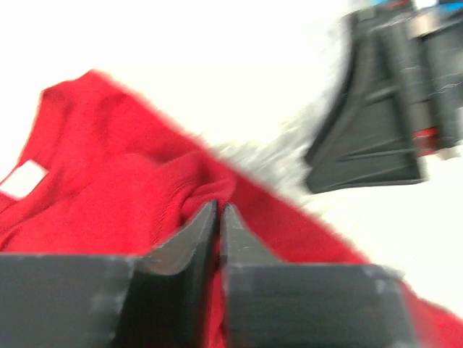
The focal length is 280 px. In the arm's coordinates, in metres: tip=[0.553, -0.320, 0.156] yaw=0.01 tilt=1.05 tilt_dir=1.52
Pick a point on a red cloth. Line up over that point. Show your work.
Red cloth: at (126, 180)
Where the gripper would land: (209, 216)
Offset right in the picture ~ -0.080 m
Offset up in the picture ~ 0.031 m
Picture right, in the arm's axes = (cos(yaw), sin(yaw)) = (cos(0.01), sin(0.01)) = (1.000, 0.010)
Picture up, in the arm's axes = (-sin(yaw), cos(yaw)) = (-0.010, 1.000)
Move = offset right * picture right + offset up * picture up = -0.080 * (1.000, 0.010) + 0.031 * (-0.010, 1.000) = (-0.080, 0.030) m
Target = tip + move = (0.553, -0.320) + (-0.080, 0.030) = (0.473, -0.290) m
Distance to move = sqrt((-0.080)**2 + 0.030**2) = 0.085 m
Lined up before moving (within 0.02 m)? 0.085 >= 0.02, so no
